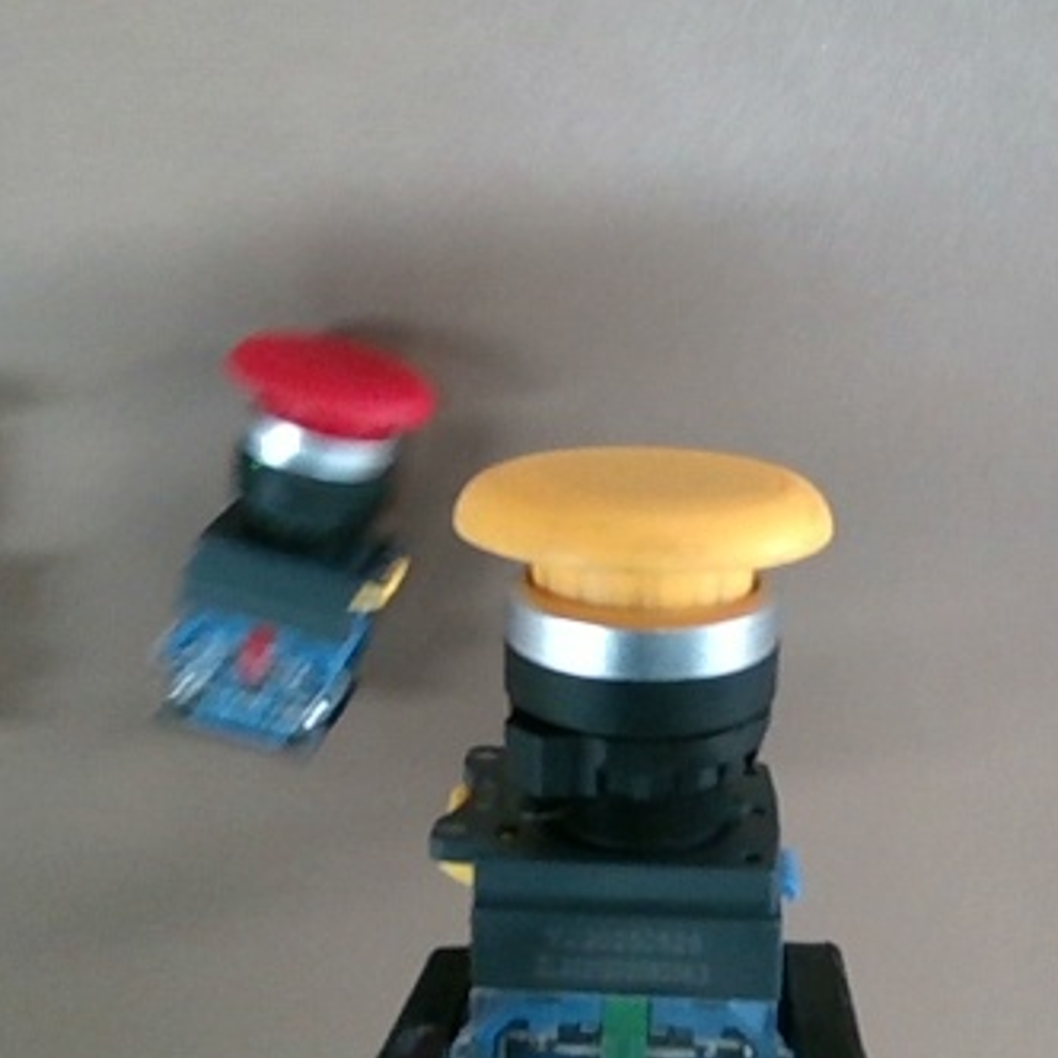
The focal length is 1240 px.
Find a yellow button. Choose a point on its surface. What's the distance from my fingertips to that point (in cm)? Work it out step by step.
Where the fingertips would meet: at (633, 1008), depth ≈ 16.4 cm
Yellow button: at (661, 530), depth ≈ 12.7 cm
Ahead = object depth − fingertip depth = 12.7 − 16.4 = -3.7 cm
Right of the fingertips ≈ 0.5 cm
Down from the fingertips ≈ -6.3 cm
Distance = √(ahead² + right² + down²) = √((-3.7)² + 0.5² + (-6.3)²) = 7.3 cm
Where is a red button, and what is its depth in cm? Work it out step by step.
Position in the image: (320, 380)
Edges: (235, 348), (425, 421)
Size in pixels = √((425 − 235)² + (421 − 348)²) = 204 px
True size ≈ 3.8 cm
Distance = focal length × true size / size in pixels = 1240 × 3.8 / 204 = 23.1 cm
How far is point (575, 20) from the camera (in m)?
0.240
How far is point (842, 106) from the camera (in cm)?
24.7
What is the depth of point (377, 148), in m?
0.245
